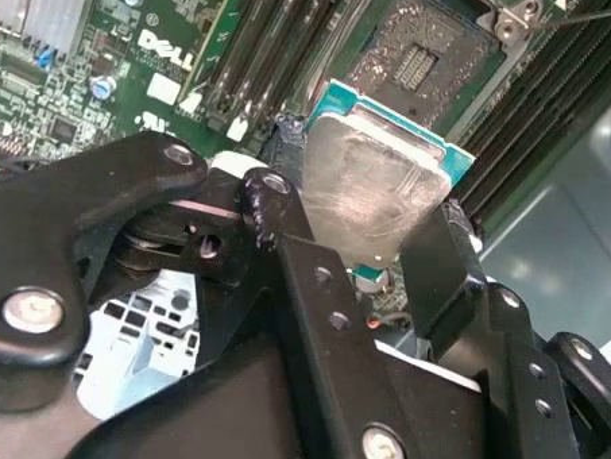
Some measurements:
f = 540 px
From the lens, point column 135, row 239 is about 4 inches away.
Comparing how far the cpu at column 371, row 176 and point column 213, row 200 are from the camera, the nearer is point column 213, row 200.
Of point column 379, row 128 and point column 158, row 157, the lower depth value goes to point column 158, row 157.
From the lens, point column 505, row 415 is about 3 inches away.
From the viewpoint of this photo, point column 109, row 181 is 3 inches away.
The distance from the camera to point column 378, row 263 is 6 inches.
